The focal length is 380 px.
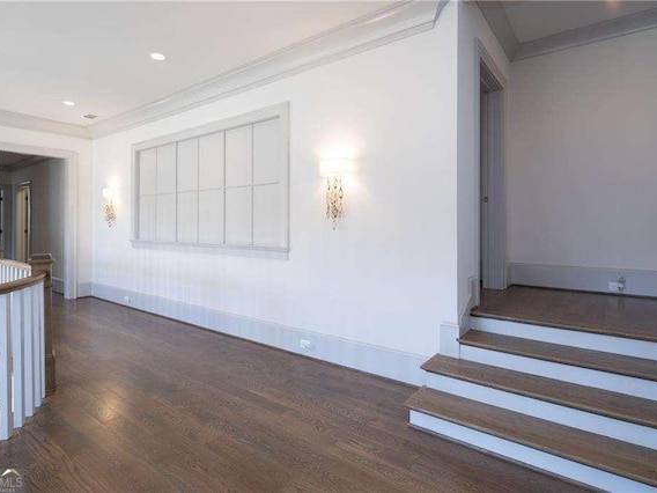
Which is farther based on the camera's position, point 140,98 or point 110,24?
point 140,98

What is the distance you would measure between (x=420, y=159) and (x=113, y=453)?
2.94 meters

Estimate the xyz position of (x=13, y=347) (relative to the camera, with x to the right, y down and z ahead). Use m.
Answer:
(-2.11, 0.68, 2.46)

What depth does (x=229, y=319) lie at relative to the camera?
4.54 metres

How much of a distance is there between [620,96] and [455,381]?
3.52 meters

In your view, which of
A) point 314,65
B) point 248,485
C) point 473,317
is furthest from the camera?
point 314,65

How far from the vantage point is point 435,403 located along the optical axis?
253cm

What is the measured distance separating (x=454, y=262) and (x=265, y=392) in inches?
71.8

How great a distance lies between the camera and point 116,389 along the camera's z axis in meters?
3.03

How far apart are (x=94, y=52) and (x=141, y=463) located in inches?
153

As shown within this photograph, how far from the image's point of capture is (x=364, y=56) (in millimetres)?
3399

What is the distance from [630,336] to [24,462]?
150 inches

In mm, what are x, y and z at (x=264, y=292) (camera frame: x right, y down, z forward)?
(-723, 514, 4212)

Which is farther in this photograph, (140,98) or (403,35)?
(140,98)

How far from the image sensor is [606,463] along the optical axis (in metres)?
1.92

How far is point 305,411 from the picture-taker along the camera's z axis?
273 centimetres

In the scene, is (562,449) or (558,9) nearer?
(562,449)

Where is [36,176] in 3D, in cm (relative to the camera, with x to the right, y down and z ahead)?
(-653, -156, 826)

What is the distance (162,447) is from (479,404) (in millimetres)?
2033

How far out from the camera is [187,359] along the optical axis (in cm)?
373

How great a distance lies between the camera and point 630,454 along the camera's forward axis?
1989 mm

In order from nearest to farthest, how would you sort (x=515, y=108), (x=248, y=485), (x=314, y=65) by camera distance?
(x=248, y=485), (x=314, y=65), (x=515, y=108)

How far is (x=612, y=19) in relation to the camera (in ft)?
12.4
